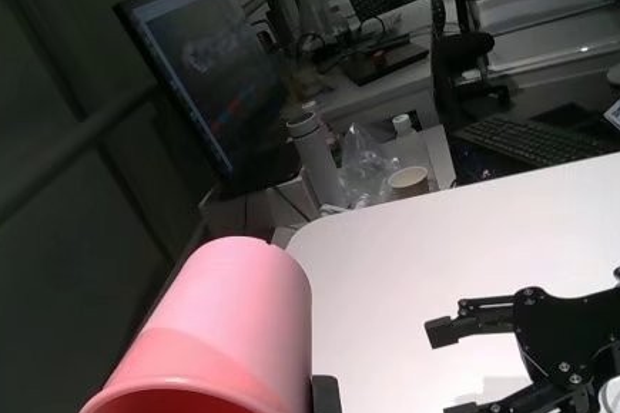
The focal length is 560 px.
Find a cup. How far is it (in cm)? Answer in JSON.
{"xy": [408, 183], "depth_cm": 103.4}
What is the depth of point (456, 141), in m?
1.380
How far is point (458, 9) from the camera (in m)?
2.833
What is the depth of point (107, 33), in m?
1.569
